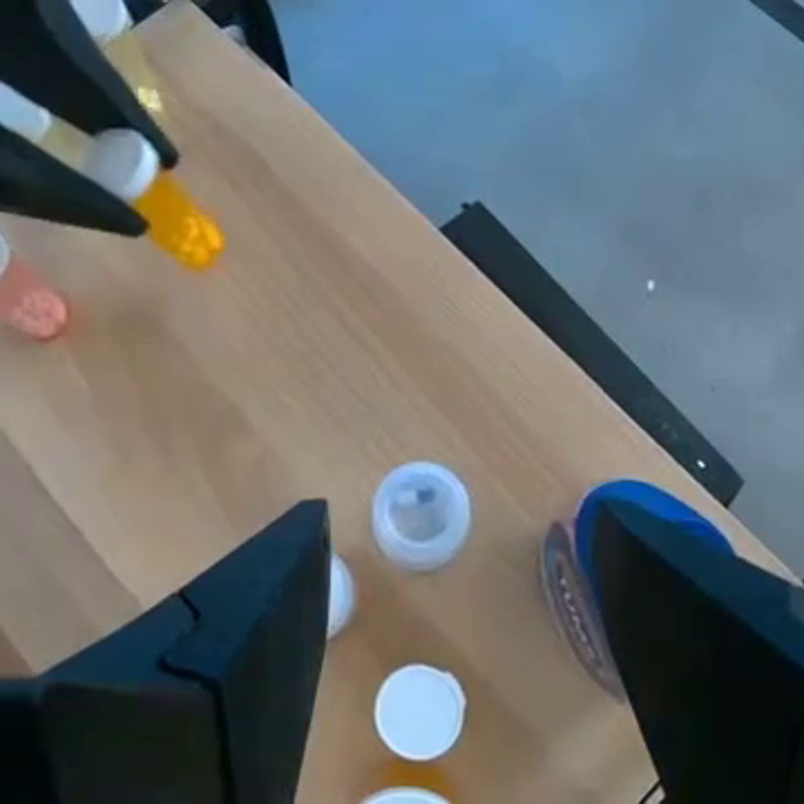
The cap at pixel (420,702) — depth?
[A] 0.383m
[B] 0.213m
B

Does a 0.04m opening suffice to grasp the cap at pixel (420,702) across its width?
[A] Yes
[B] No
A

